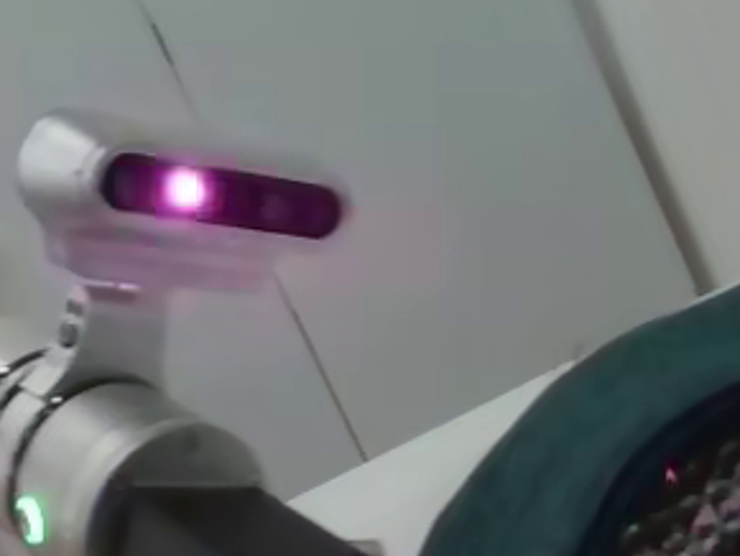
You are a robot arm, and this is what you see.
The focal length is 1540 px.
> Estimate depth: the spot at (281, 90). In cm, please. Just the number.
146.6
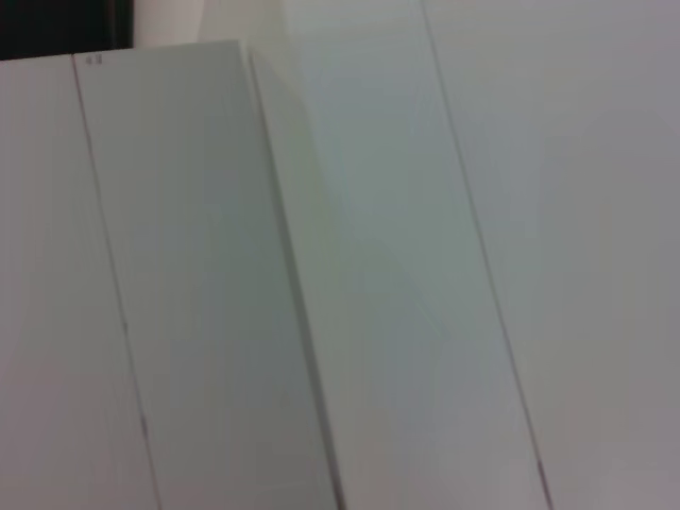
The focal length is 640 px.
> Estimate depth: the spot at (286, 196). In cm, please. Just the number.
142.0
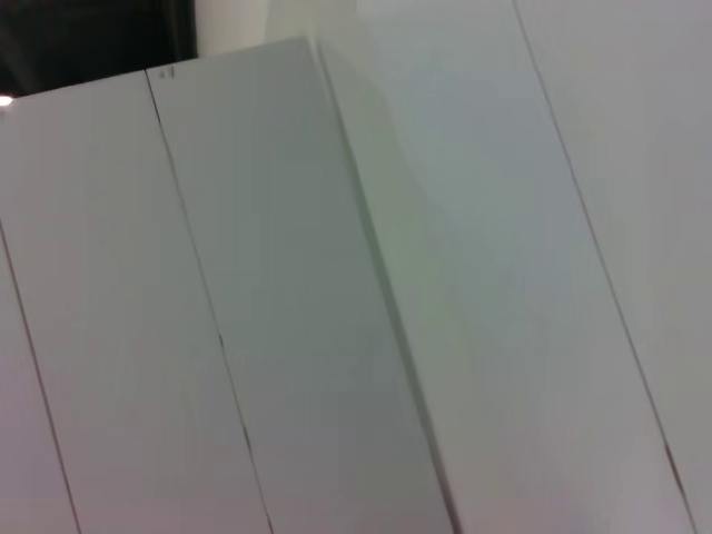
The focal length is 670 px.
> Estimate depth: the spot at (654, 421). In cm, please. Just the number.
64.0
